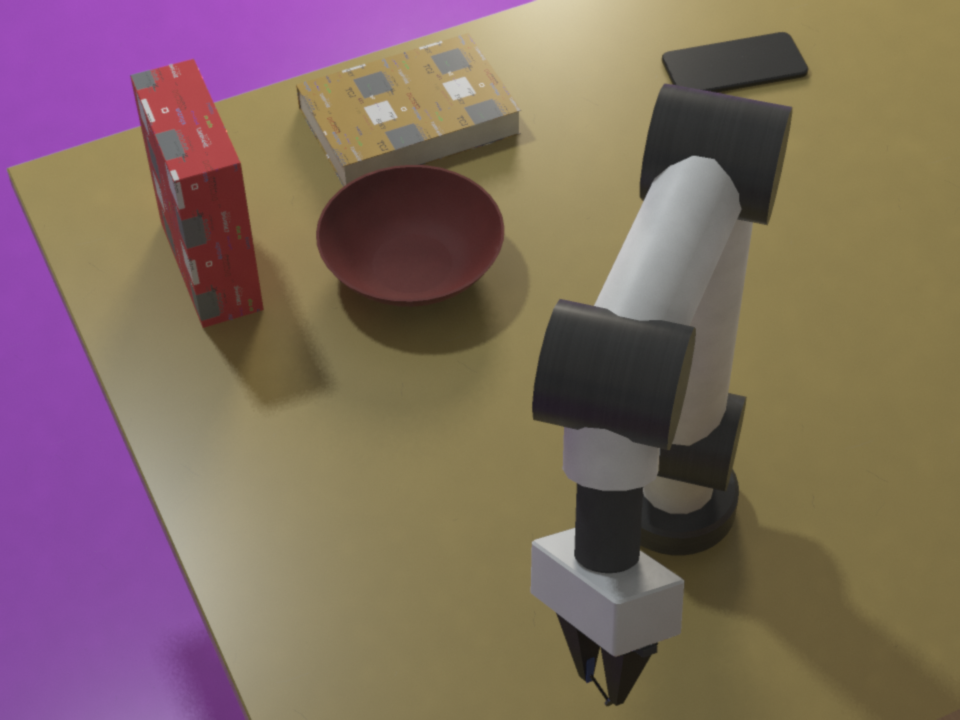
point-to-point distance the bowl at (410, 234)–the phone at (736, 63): 0.44 m
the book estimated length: 0.21 m
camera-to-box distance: 1.63 m
